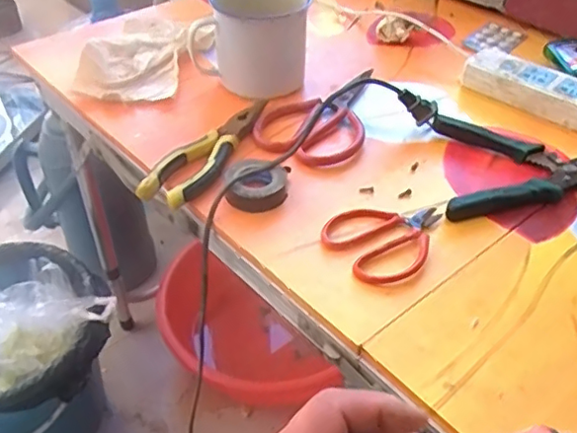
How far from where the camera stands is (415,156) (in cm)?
57.8

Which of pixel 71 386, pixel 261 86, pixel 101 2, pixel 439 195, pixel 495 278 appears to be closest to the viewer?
pixel 495 278

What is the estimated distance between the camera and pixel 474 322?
1.409ft

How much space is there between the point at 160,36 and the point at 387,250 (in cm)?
42.2

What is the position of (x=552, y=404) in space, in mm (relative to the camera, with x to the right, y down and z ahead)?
(168, 120, 380)

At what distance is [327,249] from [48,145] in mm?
658

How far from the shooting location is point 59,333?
2.713 ft

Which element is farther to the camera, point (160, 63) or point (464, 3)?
point (464, 3)

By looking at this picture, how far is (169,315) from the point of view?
1.01 meters

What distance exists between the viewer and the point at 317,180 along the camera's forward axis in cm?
55.0

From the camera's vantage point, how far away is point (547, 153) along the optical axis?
558 millimetres

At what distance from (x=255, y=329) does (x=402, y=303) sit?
2.316 feet

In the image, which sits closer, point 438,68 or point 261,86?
point 261,86

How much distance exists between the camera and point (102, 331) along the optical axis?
80.5 centimetres

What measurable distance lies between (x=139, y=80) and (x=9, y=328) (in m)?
0.39

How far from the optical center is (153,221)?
4.139 feet

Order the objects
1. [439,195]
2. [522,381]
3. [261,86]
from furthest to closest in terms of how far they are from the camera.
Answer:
[261,86] > [439,195] > [522,381]

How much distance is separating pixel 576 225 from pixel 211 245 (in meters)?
0.31

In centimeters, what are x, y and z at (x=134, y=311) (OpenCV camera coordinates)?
(-27.9, 17.2, 108.6)

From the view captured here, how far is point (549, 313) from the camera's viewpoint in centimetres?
43.8

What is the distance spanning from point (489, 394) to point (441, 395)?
31mm

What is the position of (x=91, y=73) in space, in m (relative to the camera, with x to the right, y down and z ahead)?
(-0.216, -0.157, 0.657)

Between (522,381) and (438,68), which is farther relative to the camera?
(438,68)
